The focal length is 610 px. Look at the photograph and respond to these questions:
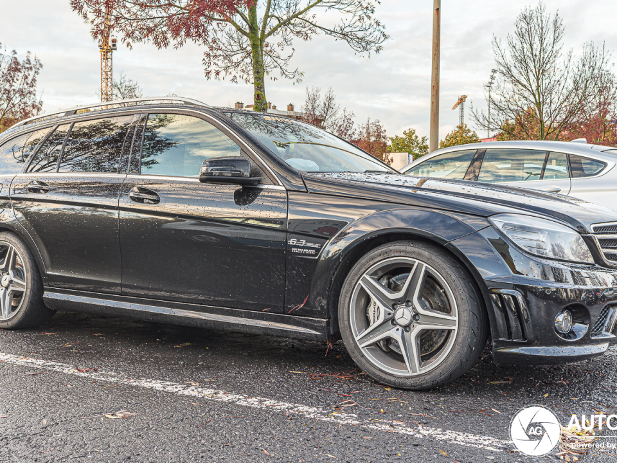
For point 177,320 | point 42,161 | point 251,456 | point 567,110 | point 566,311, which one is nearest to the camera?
point 251,456

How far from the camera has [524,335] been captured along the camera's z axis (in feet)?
10.1

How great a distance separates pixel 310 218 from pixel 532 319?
4.31ft

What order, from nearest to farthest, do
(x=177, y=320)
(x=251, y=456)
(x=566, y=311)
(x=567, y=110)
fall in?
(x=251, y=456) → (x=566, y=311) → (x=177, y=320) → (x=567, y=110)

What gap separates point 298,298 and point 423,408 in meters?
0.95

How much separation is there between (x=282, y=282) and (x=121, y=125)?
1.87 metres

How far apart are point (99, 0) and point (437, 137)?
7.23 m

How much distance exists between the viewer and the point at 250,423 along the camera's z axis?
285 centimetres

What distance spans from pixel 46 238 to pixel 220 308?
1.64 metres

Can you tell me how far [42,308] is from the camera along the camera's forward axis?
469 cm

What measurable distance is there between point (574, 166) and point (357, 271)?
4.15m

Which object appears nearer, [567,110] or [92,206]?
[92,206]

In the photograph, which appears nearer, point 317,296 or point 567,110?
point 317,296

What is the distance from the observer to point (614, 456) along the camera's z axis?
99.3 inches

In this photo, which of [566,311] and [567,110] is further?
[567,110]

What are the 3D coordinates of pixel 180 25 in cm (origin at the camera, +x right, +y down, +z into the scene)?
(-191, -307, 903)

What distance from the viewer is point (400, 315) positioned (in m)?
3.32

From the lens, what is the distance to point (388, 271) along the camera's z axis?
3.43m

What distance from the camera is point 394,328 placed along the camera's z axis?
3344mm

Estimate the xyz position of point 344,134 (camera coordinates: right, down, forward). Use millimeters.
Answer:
(2298, -6171, 38576)

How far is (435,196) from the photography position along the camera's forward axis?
3378mm

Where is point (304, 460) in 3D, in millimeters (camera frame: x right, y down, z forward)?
(-17, 929, 2465)

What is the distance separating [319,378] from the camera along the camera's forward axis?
11.7 ft
